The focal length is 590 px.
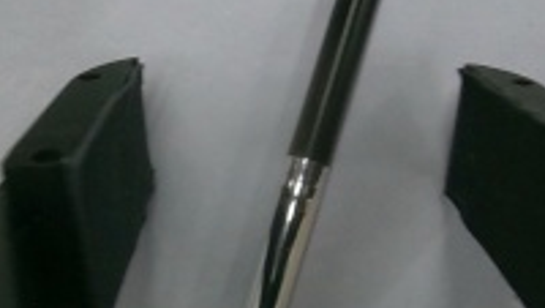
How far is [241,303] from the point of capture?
103 millimetres

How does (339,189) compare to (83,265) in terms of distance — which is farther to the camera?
(339,189)

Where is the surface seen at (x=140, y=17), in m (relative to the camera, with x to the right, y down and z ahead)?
(-0.024, -0.024, 0.105)

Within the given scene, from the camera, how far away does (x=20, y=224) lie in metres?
0.068

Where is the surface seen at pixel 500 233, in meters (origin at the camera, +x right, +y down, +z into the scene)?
(0.032, 0.011, 0.084)

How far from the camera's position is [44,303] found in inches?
2.82

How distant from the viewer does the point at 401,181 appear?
107 mm

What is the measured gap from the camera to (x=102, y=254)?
0.242 feet

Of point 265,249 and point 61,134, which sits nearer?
point 61,134

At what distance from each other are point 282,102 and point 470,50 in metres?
0.036

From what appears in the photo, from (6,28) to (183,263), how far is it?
52 millimetres

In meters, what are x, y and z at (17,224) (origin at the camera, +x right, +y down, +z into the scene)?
(-0.030, 0.008, 0.068)

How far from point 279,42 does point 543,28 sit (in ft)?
0.164

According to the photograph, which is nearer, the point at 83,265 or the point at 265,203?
the point at 83,265

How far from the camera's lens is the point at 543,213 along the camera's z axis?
74 mm

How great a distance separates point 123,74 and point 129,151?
11mm

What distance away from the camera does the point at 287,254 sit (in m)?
0.103

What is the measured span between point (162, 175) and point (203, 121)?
0.039ft

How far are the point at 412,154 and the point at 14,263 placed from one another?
71mm

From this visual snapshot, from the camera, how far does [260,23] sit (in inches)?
4.21

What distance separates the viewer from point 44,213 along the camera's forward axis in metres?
0.067
